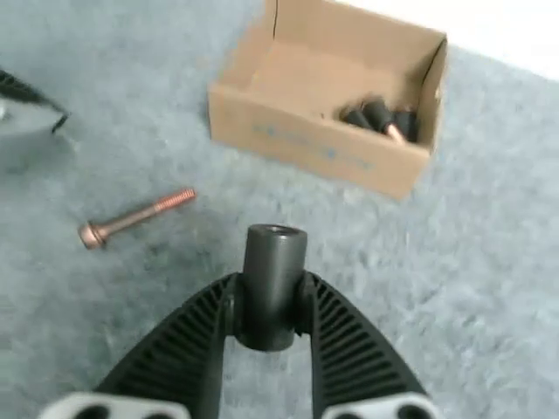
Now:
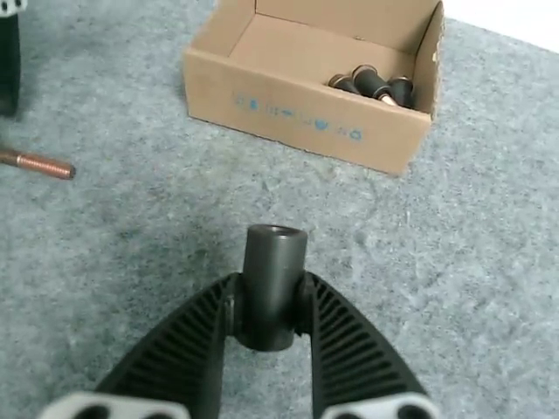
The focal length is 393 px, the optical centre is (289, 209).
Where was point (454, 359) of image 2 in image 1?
[443, 369]
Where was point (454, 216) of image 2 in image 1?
[450, 239]
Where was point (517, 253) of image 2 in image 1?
[505, 275]
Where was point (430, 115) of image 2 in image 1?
[428, 151]
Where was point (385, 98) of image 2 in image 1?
[391, 128]
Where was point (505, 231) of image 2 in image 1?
[496, 255]
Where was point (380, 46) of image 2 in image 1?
[389, 73]
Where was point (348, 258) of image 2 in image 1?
[351, 275]
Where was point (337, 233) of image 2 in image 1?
[343, 252]
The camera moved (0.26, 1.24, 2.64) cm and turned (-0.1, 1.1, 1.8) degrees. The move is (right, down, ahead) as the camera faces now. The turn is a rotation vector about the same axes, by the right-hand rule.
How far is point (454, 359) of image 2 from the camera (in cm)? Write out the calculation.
In image 1: (443, 369)
Lens distortion: small
Without the rotation = (443, 369) rotated by (0.1, -1.1, -1.8) degrees = (439, 362)
Disparity in x = 439 - 454 = -15 px
Pixels from centre = 439 - 289 = 150 px
Depth = (focal length × move right - pixels from centre × move ahead) / disparity = (393 × 0.26 - 150 × 2.64) / (-15) = (102.18 - 396) / (-15) = -293.82 / (-15) = 19.6 cm
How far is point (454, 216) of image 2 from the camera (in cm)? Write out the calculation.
In image 1: (450, 239)
Lens distortion: small
Without the rotation = (450, 239) rotated by (0.1, -1.1, -1.8) degrees = (442, 233)
Disparity in y = 233 - 216 = 17 px
Pixels from centre = 233 - 209 = 24 px
Depth = (focal length × move down - pixels from centre × move ahead) / disparity = (393 × 1.24 - 24 × 2.64) / 17 = (487.32 - 63.36) / 17 = 423.96 / 17 = 24.9 cm
